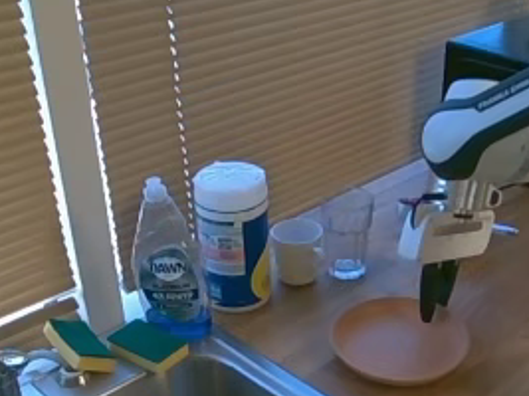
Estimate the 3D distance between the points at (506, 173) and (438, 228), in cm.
13.5
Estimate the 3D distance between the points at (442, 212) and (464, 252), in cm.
10.3
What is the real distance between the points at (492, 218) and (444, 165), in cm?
25.2
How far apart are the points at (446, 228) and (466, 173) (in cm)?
15.5
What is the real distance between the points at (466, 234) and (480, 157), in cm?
21.9
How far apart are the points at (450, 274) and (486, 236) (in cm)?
8.9
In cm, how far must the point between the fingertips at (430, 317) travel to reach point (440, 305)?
2.3
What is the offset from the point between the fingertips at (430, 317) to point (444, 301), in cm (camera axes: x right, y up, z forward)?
2.0, 2.4, -0.3
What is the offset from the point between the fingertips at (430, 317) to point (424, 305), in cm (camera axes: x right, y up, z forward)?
-1.2, 1.9, -2.2
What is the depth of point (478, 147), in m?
0.93
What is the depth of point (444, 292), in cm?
117.2
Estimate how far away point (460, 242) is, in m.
1.14
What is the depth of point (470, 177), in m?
0.98
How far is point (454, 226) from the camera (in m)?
1.12
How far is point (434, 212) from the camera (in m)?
1.07
